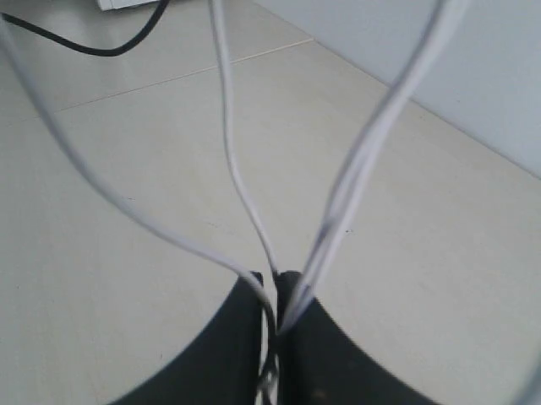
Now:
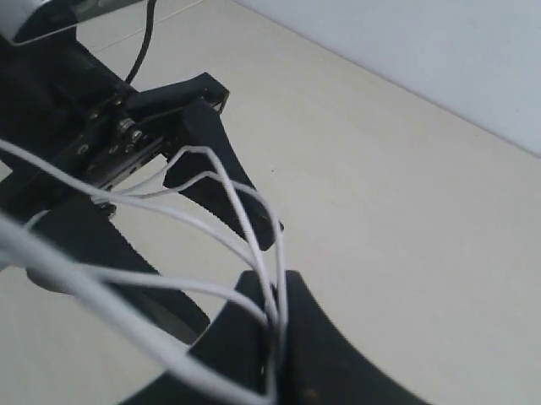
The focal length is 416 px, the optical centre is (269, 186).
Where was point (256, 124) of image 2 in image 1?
[333, 172]
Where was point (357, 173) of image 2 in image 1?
[451, 250]
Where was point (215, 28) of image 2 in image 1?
[303, 69]
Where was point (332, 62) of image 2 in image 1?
[428, 121]
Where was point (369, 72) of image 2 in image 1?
[472, 138]
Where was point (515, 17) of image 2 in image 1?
out of view
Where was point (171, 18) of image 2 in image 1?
[258, 55]
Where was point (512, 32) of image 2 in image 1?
out of view
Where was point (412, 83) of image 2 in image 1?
[526, 157]
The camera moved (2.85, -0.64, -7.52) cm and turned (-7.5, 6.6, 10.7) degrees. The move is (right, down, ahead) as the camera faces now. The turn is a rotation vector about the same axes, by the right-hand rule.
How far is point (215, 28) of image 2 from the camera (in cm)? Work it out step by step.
In image 1: (303, 69)
Lens distortion: small
Corrected for the turn = (303, 69) rotated by (7.5, -6.6, -10.7) degrees = (227, 8)
Shift in y = 8 - 28 = -20 px
Pixels from centre = 8 - 186 = -178 px
Depth = (focal length * move down - pixels from centre * move ahead) / shift = (416 * (-0.64) - (-178) * (-7.52)) / (-20) = (-266.24 - 1338.56) / (-20) = -1604.8 / (-20) = 80.2 cm
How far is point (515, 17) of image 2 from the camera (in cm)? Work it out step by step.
In image 1: out of view, so can't triangulate
Depth ~ 43.0 cm
